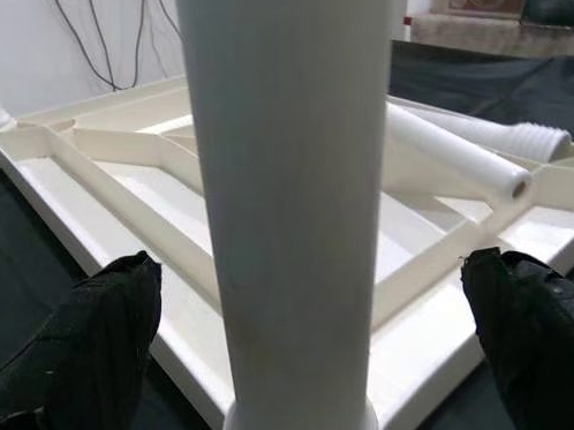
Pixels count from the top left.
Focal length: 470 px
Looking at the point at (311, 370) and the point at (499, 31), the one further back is the point at (499, 31).
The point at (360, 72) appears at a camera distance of 78 mm.
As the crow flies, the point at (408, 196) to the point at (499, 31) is 743 mm.
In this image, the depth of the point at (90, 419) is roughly 68 mm.
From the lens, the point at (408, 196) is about 331 mm away.
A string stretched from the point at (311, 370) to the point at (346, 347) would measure 9 mm.
